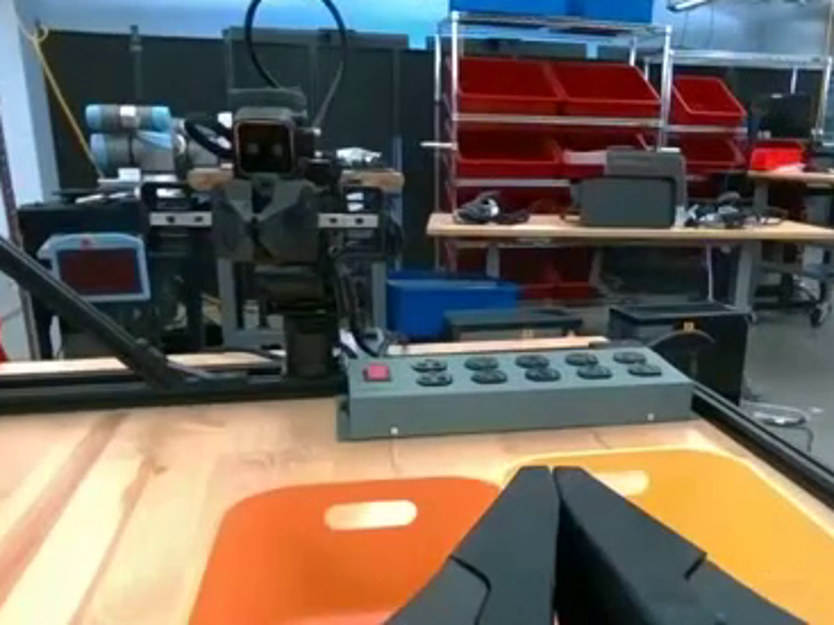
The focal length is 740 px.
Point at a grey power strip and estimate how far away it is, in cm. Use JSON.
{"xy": [557, 387], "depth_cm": 65.6}
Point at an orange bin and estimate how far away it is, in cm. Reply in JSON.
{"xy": [330, 551], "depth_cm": 37.8}
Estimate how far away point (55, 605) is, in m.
0.406
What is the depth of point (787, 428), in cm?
280.4
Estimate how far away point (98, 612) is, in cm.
40.0
